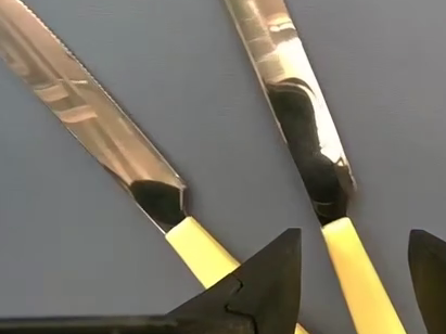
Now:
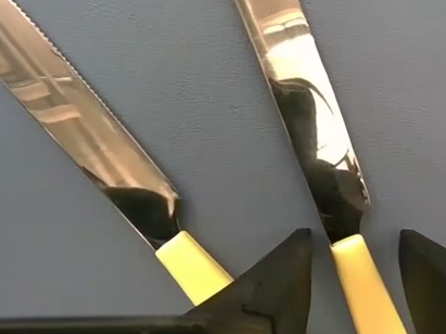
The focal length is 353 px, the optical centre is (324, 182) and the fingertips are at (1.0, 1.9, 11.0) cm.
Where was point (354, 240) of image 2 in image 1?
[343, 224]
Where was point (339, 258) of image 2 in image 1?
[330, 241]
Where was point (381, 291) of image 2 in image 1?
[372, 276]
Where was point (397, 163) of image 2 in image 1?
[382, 151]
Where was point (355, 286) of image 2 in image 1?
[346, 270]
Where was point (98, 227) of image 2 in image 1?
[116, 215]
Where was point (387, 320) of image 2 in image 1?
[382, 309]
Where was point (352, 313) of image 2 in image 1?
[346, 299]
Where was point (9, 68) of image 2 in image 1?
[29, 71]
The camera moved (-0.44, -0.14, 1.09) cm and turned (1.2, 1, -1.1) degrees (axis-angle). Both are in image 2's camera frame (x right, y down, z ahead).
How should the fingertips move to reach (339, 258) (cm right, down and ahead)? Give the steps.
Same point in image 1: (330, 241)
Lens distortion: small
Without the rotation = (330, 241) rotated by (-1.2, -1, 1.1) degrees = (323, 249)
Disparity in x = 323 - 339 = -16 px
Pixels from centre = 323 - 324 = -1 px
Depth = (focal length * move right - pixels from centre * move ahead) / disparity = (353 * (-0.44) - (-1) * 1.09) / (-16) = (-155.32 - (-1.09)) / (-16) = -154.23 / (-16) = 9.6 cm
Right of the camera = (x - centre x) * depth / focal length = (339 - 324) * 9.6 / 353 = 0.4 cm
Down from the camera = (y - centre y) * depth / focal length = (258 - 182) * 9.6 / 353 = 2.1 cm
From the fingertips = (right, down, depth) - fingertips = (0.4, 2.1, 9.6) - (1.0, 1.9, 11.0) = (-0.6, 0.2, -1.4) cm
Is that point where the fingertips would close? yes
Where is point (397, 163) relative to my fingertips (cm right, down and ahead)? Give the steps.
Same point in image 1: (382, 151)
Lens distortion: small
Without the rotation = (382, 151) rotated by (-1.2, -1, 1.1) degrees = (376, 160)
Disparity in x = 376 - 397 = -21 px
Pixels from centre = 376 - 324 = 52 px
Depth = (focal length * move right - pixels from centre * move ahead) / disparity = (353 * (-0.44) - 52 * 1.09) / (-21) = (-155.32 - 56.68) / (-21) = -212 / (-21) = 10.1 cm
Right of the camera = (x - centre x) * depth / focal length = (397 - 324) * 10.1 / 353 = 2.1 cm
Down from the camera = (y - centre y) * depth / focal length = (163 - 182) * 10.1 / 353 = -0.5 cm
From the fingertips = (right, down, depth) - fingertips = (2.1, -0.5, 10.1) - (1.0, 1.9, 11.0) = (1.1, -2.4, -0.9) cm
Is that point where the fingertips would close? no
